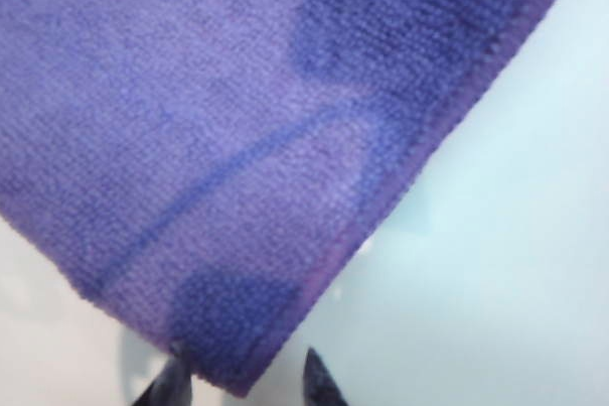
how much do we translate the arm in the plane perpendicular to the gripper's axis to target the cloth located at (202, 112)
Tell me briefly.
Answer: Roughly 1.4 cm to the left and 3.5 cm up.
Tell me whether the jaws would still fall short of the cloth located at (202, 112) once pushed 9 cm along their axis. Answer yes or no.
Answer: No.
